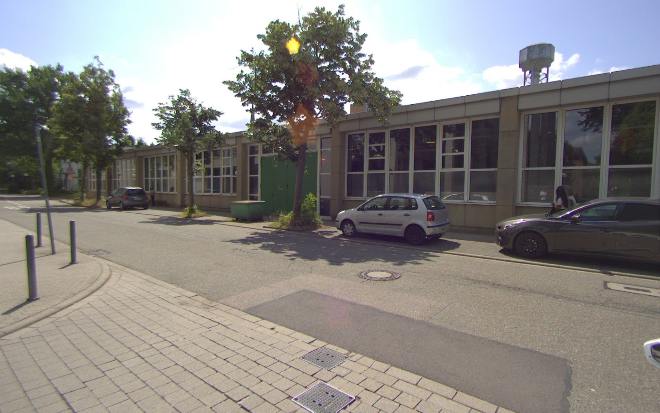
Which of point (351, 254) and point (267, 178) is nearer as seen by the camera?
point (351, 254)

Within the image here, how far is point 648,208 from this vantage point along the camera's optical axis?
22.9 feet

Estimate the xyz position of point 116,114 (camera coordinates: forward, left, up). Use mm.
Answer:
(27372, 17512, 7341)

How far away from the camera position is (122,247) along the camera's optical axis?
8.65 meters

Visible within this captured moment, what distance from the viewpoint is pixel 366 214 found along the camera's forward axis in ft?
36.0

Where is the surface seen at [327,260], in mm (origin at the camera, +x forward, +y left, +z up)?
(7365, 110, -1074)

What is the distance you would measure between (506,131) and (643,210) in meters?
5.33

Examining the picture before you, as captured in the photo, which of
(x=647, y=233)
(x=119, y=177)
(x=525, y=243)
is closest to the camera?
(x=647, y=233)

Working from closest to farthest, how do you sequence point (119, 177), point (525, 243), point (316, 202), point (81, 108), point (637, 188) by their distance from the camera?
point (525, 243) < point (637, 188) < point (316, 202) < point (81, 108) < point (119, 177)

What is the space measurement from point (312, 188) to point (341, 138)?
3113 mm

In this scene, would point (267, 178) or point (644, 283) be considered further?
point (267, 178)

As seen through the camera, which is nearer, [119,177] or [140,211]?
[140,211]

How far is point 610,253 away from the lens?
7271 mm

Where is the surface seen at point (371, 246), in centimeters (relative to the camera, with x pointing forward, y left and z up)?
(953, -110, -101)

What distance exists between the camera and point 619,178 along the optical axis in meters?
10.3

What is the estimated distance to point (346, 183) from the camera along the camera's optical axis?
17022 millimetres

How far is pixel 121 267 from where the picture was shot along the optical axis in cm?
670

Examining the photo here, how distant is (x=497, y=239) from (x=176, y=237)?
9.29 meters

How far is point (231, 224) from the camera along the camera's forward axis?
14.3m

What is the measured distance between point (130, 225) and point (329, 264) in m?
9.70

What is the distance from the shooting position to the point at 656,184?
9786 mm

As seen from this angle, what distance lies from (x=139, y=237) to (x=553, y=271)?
10.8 metres

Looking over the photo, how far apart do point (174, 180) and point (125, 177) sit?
10.1 metres
